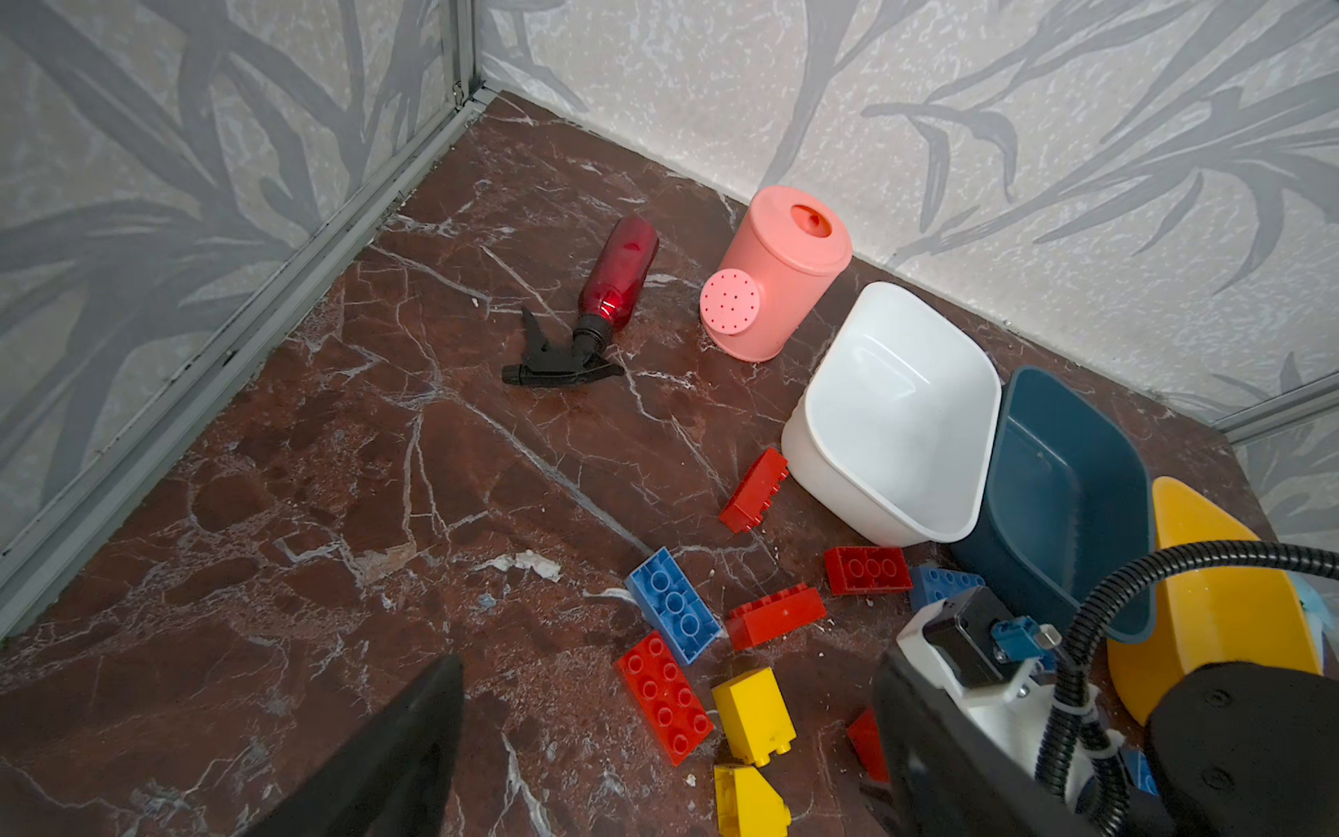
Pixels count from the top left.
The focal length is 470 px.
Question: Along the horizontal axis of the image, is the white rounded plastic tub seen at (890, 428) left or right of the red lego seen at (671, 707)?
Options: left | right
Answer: right

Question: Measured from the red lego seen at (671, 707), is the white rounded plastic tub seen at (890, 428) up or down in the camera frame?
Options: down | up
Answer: up

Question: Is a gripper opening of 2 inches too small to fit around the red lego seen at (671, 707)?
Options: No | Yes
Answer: No

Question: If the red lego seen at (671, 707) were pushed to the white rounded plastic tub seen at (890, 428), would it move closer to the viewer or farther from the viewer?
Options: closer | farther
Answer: farther

